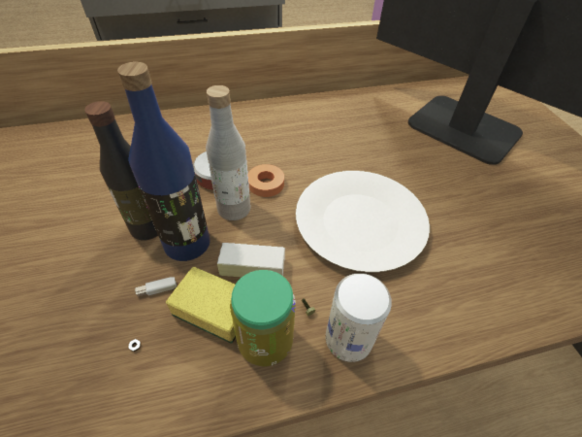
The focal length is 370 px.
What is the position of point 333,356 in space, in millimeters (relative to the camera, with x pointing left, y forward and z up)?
(-57, 502, -188)

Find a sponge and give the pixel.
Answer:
(204, 303)

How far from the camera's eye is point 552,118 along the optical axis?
35.06 inches

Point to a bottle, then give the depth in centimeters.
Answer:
(119, 171), 51.5 centimeters

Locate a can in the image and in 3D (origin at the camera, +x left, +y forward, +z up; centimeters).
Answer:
(357,317), at (-7.3, 40.9, -10.9)

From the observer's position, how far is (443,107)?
89.3 centimetres

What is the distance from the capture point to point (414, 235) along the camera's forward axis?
24.67 inches

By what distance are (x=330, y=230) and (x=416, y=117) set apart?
0.40 m

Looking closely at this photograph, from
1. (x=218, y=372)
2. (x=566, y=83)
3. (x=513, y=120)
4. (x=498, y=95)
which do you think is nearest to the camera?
(x=218, y=372)

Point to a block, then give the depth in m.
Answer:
[249,259], 0.562 m

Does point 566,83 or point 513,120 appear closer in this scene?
point 566,83

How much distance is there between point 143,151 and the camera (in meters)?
0.45

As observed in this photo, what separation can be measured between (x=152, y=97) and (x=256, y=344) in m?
0.30

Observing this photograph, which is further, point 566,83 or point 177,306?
point 566,83

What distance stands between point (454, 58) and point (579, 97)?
241 mm

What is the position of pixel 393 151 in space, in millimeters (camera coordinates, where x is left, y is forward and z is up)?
(-219, 795, 144)

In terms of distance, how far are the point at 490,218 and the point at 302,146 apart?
1.292ft

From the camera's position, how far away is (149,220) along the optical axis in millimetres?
598

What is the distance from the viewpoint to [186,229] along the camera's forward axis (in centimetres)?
54.6

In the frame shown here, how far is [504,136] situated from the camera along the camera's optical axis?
823 mm

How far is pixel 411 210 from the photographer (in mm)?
664
